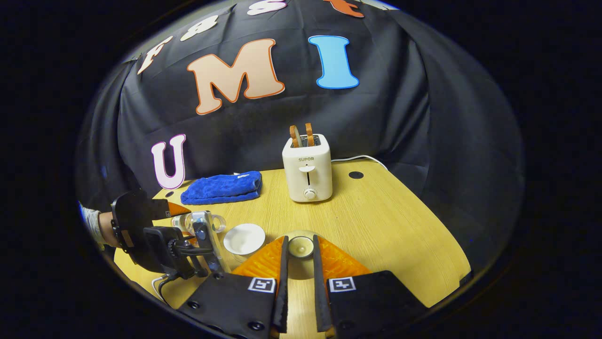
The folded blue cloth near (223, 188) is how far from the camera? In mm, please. Approximately 520 mm.
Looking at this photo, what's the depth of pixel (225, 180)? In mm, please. Approximately 592 mm.
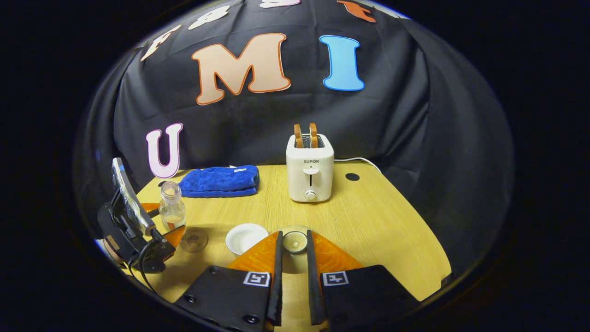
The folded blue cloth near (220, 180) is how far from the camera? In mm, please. Approximately 511 mm.
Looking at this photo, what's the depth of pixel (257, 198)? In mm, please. Approximately 458 mm.
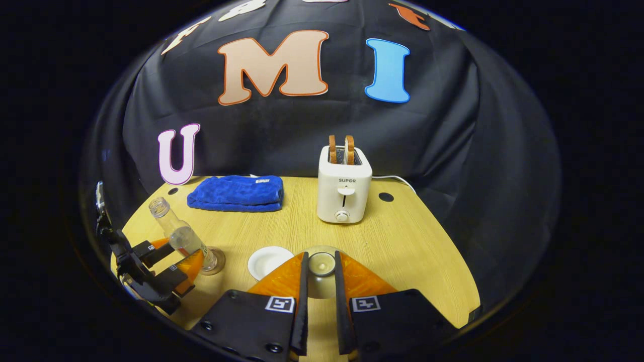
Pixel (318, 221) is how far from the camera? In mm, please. Approximately 431 mm.
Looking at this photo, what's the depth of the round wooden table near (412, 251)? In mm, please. Approximately 320 mm.
